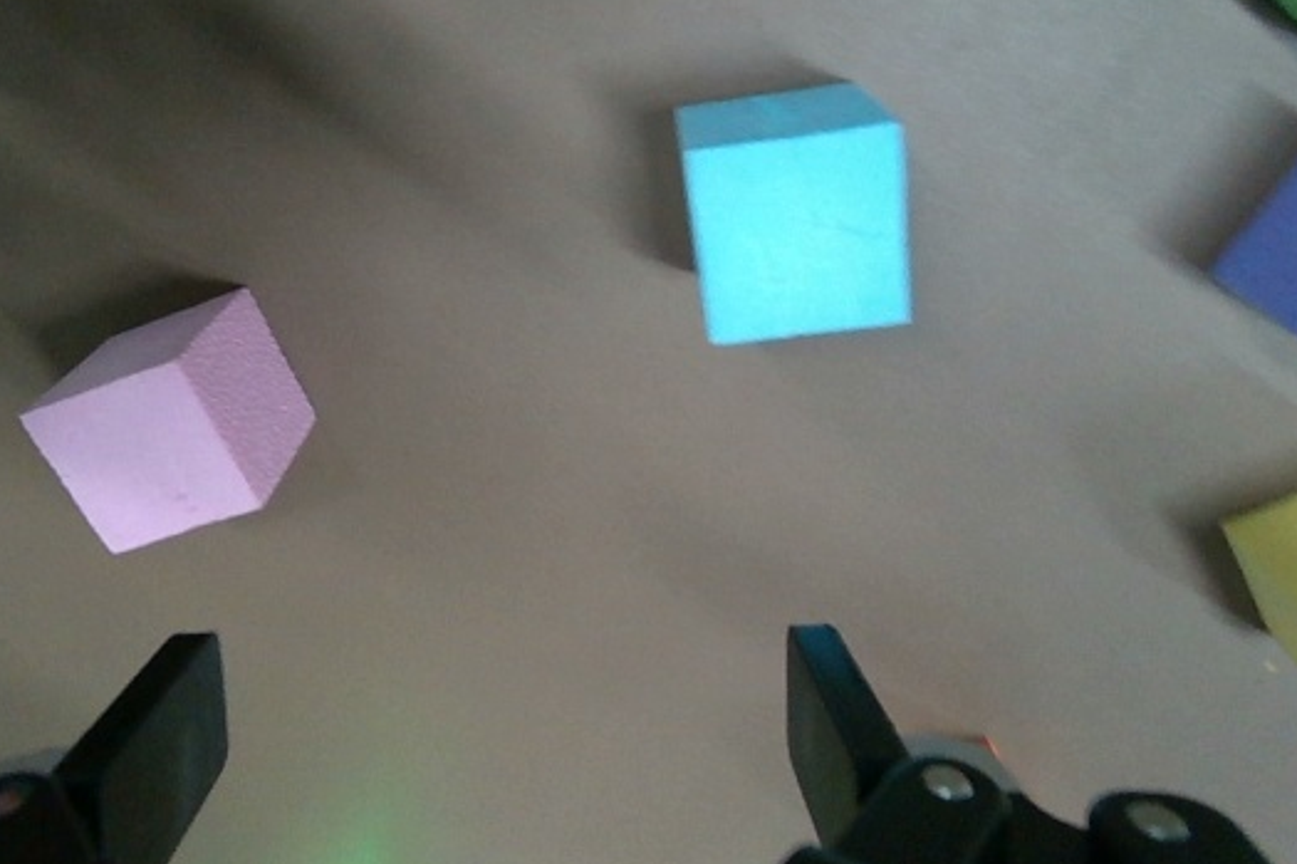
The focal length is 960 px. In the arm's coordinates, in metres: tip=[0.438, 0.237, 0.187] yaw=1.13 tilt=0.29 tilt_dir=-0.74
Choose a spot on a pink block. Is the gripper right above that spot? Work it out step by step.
Pink block: pixel (172, 434)
Going straight down, the gripper lands at: (581, 256)
Error right in the image: about -0.128 m
Error up in the image: about -0.041 m
Image right, in the arm's axes = (cos(yaw), sin(yaw)) = (cos(1.13), sin(1.13)) = (0.427, 0.904)
Image up, in the arm's axes = (-sin(yaw), cos(yaw)) = (-0.904, 0.427)
Move = error right * image right + error up * image up = -0.128 * (0.427, 0.904) + (-0.041) * (-0.904, 0.427) = (-0.018, -0.133) m
Target = tip + move = (0.438, 0.237) + (-0.018, -0.133) = (0.420, 0.104) m
Distance to move = sqrt((-0.018)^2 + (-0.133)^2) = 0.134 m
Lined up (within 0.02 m)? 0.134 >= 0.02, so no
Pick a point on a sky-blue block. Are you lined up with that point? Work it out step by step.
Sky-blue block: pixel (793, 174)
Going straight down, the gripper lands at: (581, 256)
Error right in the image: about 0.062 m
Error up in the image: about 0.046 m
Image right, in the arm's axes = (cos(yaw), sin(yaw)) = (cos(1.13), sin(1.13)) = (0.427, 0.904)
Image up, in the arm's axes = (-sin(yaw), cos(yaw)) = (-0.904, 0.427)
Move = error right * image right + error up * image up = 0.062 * (0.427, 0.904) + 0.046 * (-0.904, 0.427) = (-0.015, 0.076) m
Target = tip + move = (0.438, 0.237) + (-0.015, 0.076) = (0.423, 0.313) m
Distance to move = sqrt((-0.015)^2 + 0.076^2) = 0.077 m
Lined up (within 0.02 m)? 0.077 >= 0.02, so no
